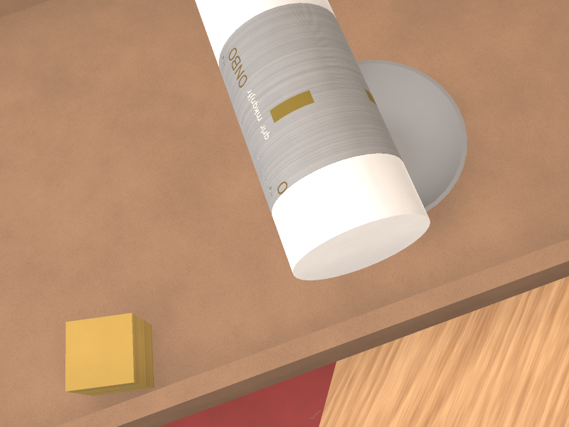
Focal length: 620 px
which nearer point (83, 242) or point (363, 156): point (363, 156)
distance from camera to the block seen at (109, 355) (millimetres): 402
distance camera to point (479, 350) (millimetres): 429
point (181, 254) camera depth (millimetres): 468
